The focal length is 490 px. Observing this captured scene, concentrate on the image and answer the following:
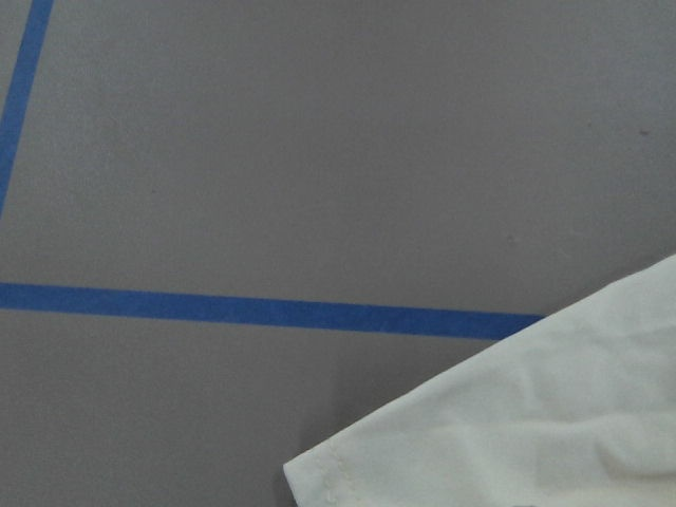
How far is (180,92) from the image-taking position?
0.205 meters

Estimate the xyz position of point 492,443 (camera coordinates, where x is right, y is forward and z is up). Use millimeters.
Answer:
(51, 162, -61)

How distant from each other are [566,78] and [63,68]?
0.692ft

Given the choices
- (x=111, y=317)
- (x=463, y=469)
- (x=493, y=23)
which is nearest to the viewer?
(x=463, y=469)

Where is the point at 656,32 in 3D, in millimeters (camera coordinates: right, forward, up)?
(132, 202, 93)

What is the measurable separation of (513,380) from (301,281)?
0.269ft

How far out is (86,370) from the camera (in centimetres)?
17.8

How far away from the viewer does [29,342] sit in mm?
182

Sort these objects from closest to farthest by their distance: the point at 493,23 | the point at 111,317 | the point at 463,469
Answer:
the point at 463,469, the point at 111,317, the point at 493,23

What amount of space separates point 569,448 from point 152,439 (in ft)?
0.461

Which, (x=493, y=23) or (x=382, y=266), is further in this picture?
(x=493, y=23)

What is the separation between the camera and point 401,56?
0.671 ft

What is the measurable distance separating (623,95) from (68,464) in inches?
9.86

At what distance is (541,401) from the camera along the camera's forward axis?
0.539 ft

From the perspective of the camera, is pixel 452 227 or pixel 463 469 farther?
pixel 452 227

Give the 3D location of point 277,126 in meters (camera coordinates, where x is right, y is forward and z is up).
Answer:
(-0.025, 0.199, 0.053)

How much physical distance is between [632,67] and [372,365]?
0.524 ft

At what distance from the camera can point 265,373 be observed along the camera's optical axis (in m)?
0.175

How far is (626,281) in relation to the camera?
175 mm

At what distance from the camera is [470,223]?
185 millimetres

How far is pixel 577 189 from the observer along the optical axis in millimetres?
187

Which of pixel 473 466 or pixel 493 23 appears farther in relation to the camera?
pixel 493 23
